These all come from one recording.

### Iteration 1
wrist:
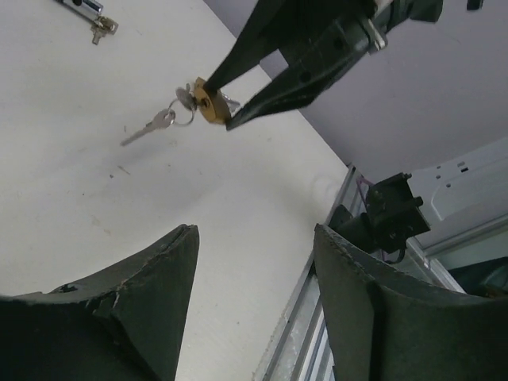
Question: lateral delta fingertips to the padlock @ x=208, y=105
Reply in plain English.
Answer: Estimate: 0.037 m left.


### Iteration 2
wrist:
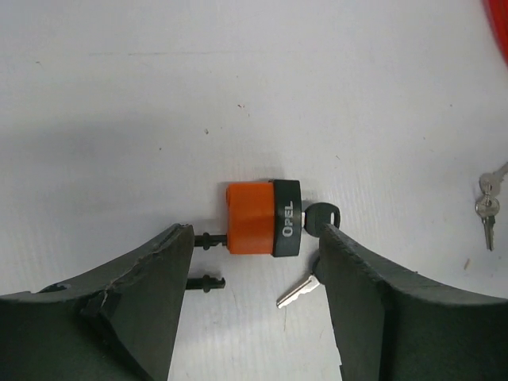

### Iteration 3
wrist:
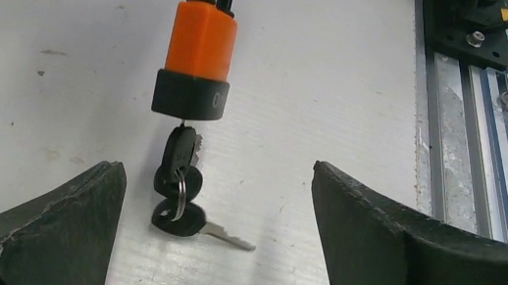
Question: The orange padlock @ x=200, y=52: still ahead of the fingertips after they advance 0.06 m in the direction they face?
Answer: no

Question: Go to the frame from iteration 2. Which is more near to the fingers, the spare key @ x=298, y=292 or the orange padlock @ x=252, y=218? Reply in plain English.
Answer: Pretty sure it's the orange padlock.


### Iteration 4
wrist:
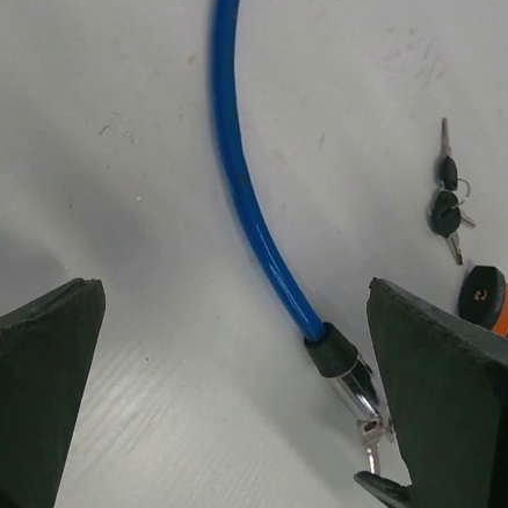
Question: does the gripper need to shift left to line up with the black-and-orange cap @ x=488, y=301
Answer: no

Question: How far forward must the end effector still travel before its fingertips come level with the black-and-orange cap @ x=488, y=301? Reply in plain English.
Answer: The black-and-orange cap @ x=488, y=301 is 0.088 m ahead.

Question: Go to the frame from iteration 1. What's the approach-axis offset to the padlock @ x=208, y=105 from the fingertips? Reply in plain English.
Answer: 0.123 m or so.

